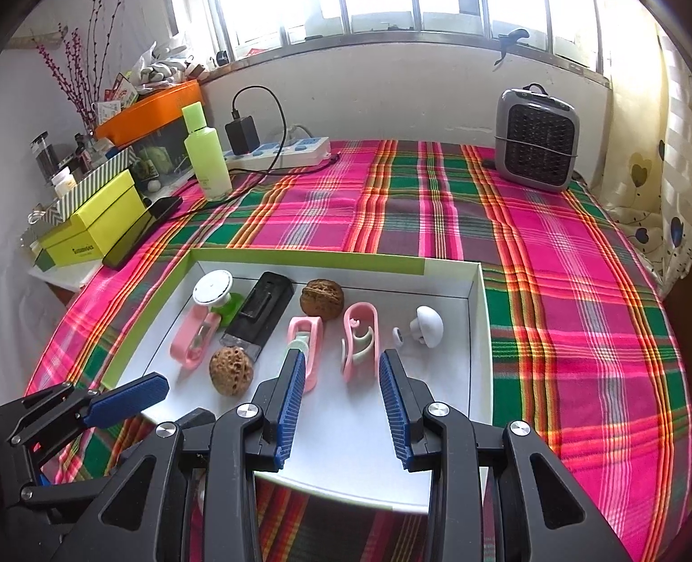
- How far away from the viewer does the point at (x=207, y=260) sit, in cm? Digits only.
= 23.2
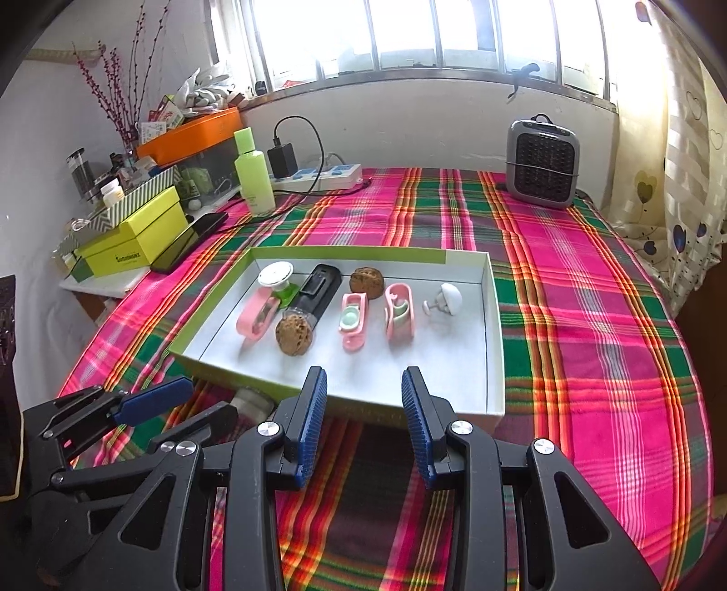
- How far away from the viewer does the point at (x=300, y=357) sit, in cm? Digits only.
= 21.4
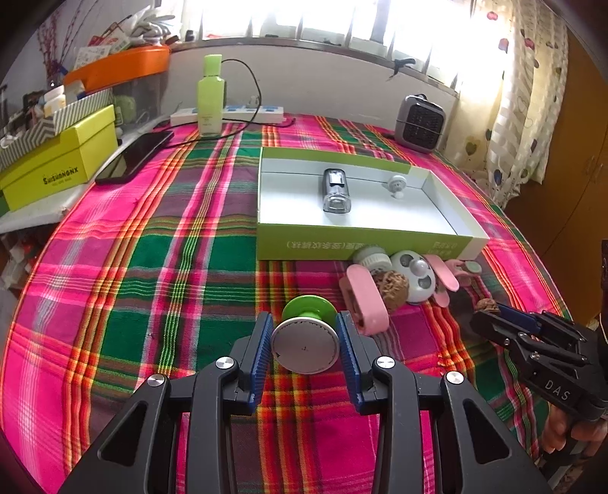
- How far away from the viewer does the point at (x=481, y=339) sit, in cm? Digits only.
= 15.3
